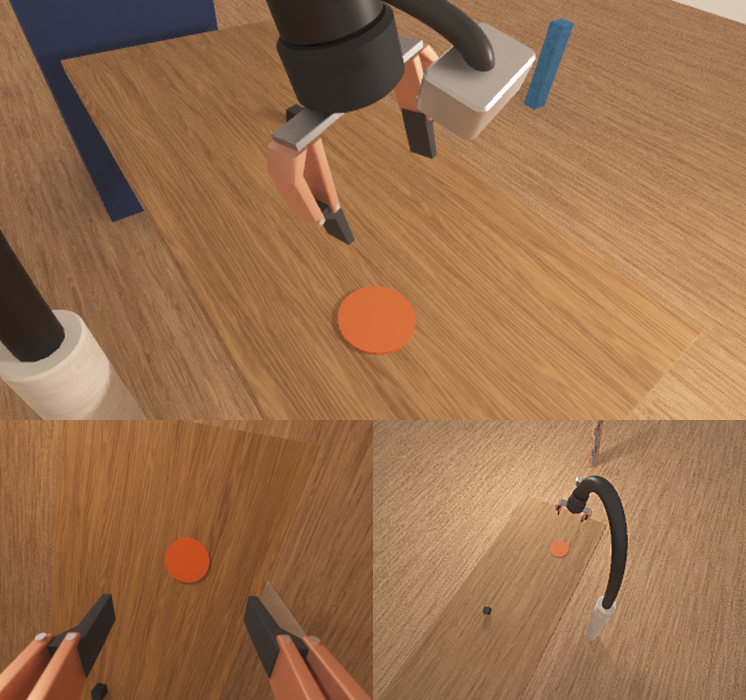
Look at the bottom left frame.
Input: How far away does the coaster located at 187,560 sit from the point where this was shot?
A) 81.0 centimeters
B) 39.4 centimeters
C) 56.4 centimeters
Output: B)
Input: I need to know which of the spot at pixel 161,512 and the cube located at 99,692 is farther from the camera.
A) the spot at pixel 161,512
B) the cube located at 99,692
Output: B)
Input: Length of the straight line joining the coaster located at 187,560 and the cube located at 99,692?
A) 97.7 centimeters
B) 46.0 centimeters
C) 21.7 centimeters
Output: B)
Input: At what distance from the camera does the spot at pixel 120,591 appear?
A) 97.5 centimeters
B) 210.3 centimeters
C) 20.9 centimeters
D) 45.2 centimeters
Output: D)
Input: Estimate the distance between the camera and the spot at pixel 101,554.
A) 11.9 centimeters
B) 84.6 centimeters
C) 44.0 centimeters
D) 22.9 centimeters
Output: C)
